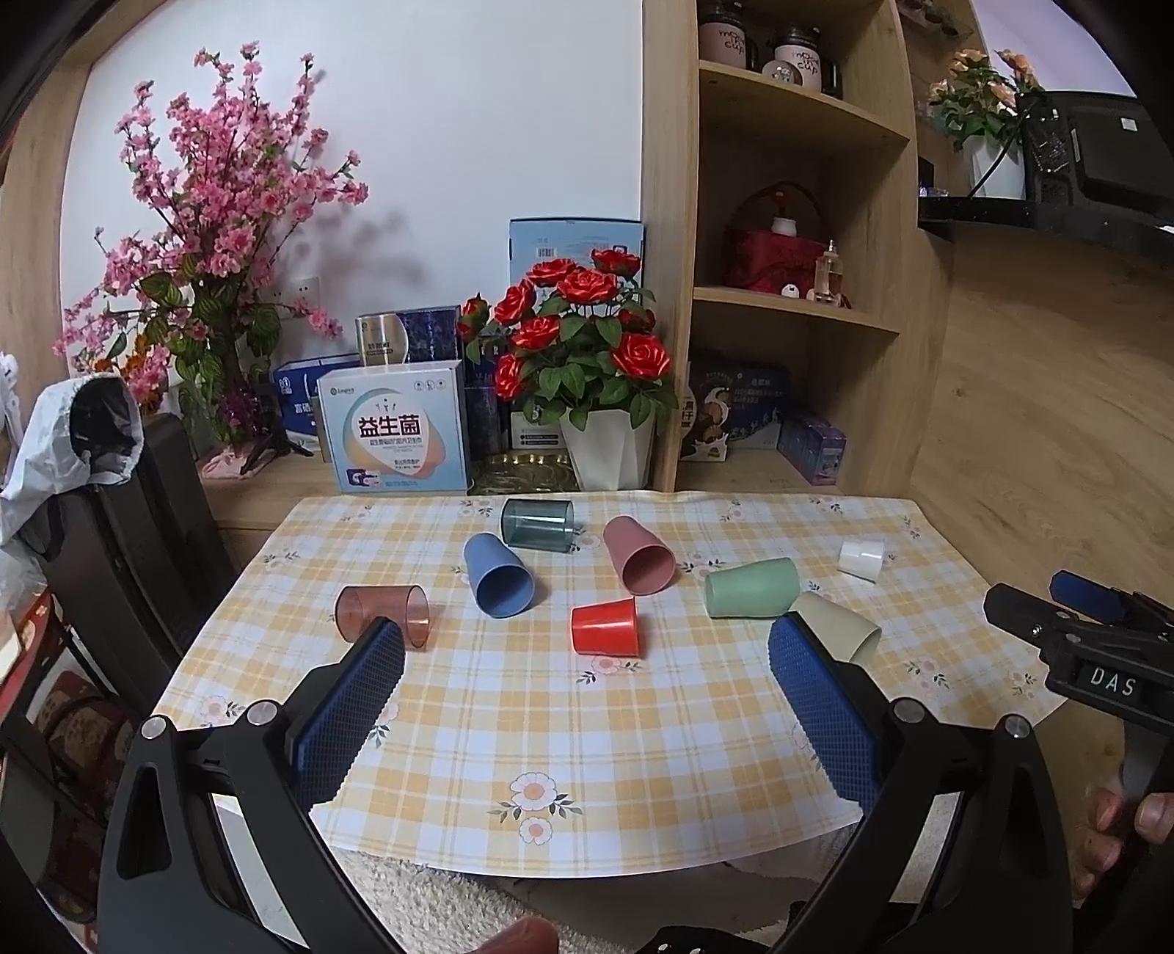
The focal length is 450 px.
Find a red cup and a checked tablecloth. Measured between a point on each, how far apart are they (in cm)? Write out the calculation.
Red cup: at (605, 627), depth ≈ 44.1 cm
Checked tablecloth: at (587, 726), depth ≈ 38.6 cm
Gap across the image ≈ 8.7 cm
Depth gap = 44.1 - 38.6 = 5.5 cm
Total distance = √(gap across the image² + depth gap²) = √(8.7² + 5.5²) = 10.3 cm
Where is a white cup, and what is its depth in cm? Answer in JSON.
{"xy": [861, 560], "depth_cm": 55.5}
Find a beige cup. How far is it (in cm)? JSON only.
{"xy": [836, 627], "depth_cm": 41.8}
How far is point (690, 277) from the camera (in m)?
0.594
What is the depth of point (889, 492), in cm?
78.9
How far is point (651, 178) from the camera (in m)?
0.720
